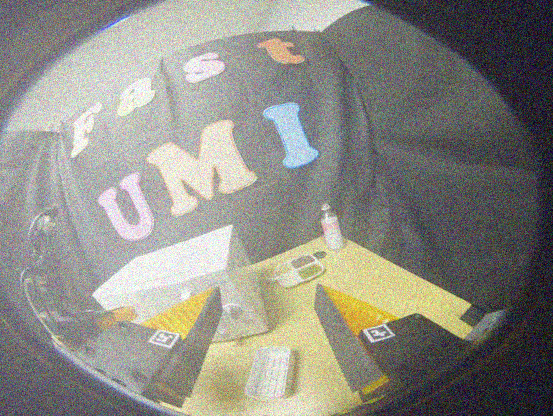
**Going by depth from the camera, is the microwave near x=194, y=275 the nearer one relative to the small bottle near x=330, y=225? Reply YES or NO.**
YES

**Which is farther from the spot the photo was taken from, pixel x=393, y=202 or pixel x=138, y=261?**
Pixel x=393, y=202

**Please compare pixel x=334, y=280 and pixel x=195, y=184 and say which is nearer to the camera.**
Pixel x=334, y=280

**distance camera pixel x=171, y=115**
556 millimetres

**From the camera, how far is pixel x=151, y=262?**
397 millimetres

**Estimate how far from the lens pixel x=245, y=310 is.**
304 millimetres

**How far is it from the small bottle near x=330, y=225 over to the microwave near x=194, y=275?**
453 millimetres

